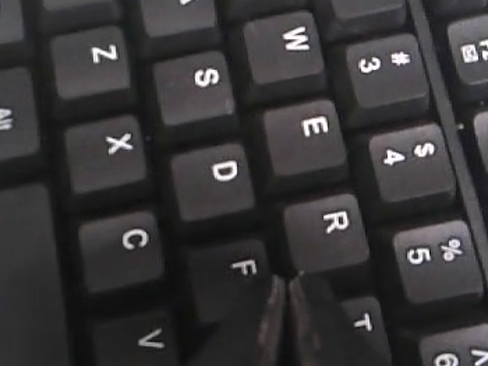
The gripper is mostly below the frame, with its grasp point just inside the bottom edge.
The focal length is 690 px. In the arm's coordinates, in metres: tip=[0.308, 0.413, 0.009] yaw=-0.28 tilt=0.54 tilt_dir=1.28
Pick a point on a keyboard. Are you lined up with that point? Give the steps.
Keyboard: pixel (183, 87)
Spot straight below the gripper: (285, 359)
Gap right in the image ~ -0.021 m
Gap up in the image ~ 0.051 m
Image right, in the arm's axes = (cos(yaw), sin(yaw)) = (cos(-0.28), sin(-0.28)) = (0.961, -0.276)
Image up, in the arm's axes = (-sin(yaw), cos(yaw)) = (0.276, 0.961)
Move = gap right * image right + gap up * image up = -0.021 * (0.961, -0.276) + 0.051 * (0.276, 0.961) = (-0.006, 0.055) m
New position = tip + move = (0.308, 0.413) + (-0.006, 0.055) = (0.302, 0.468) m
Distance to move = sqrt((-0.006)**2 + 0.055**2) = 0.055 m
Lined up (within 0.02 m)? 0.055 >= 0.02, so no
